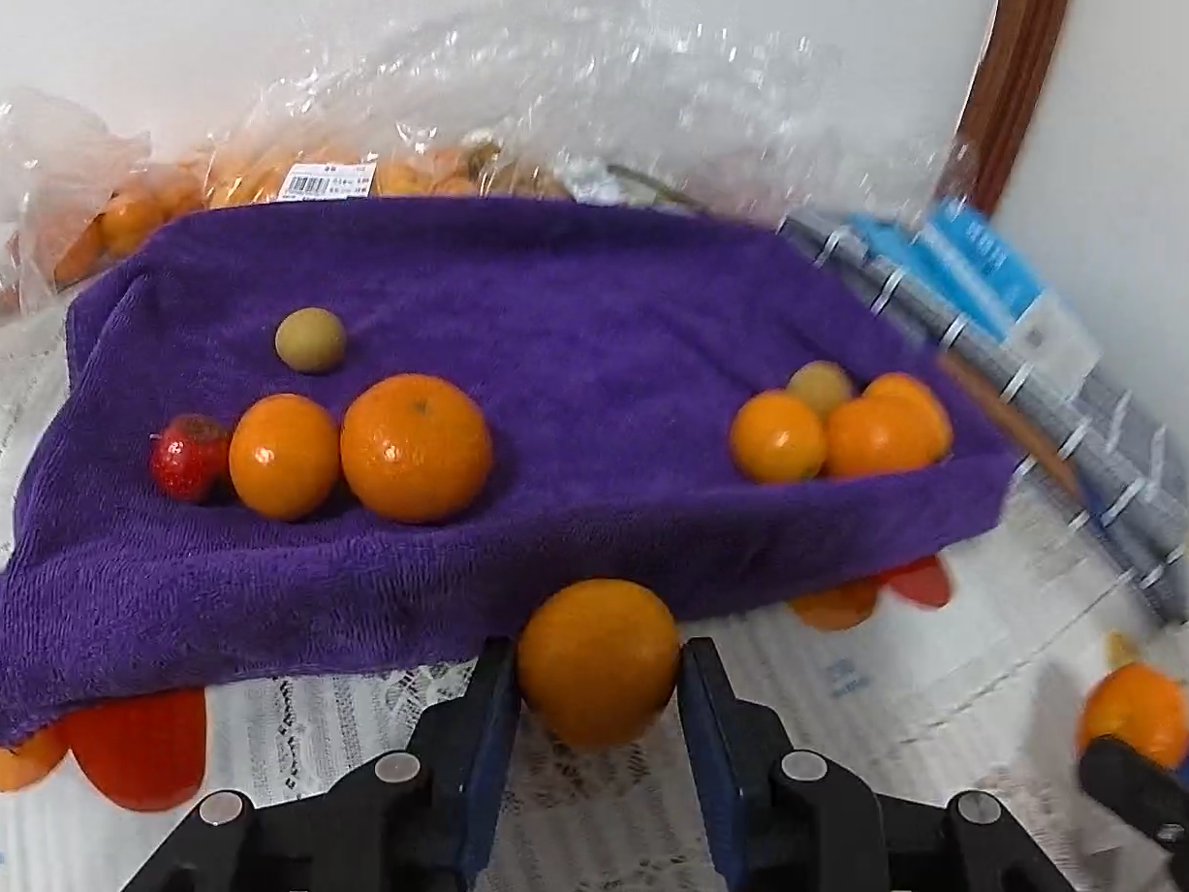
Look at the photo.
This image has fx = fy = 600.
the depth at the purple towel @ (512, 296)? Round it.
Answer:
Roughly 0.26 meters from the viewpoint.
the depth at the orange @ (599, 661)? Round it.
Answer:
Roughly 0.11 meters from the viewpoint.
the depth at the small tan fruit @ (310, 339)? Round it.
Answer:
Roughly 0.18 meters from the viewpoint.
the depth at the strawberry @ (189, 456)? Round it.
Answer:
Roughly 0.13 meters from the viewpoint.
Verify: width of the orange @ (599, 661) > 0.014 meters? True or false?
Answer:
True.
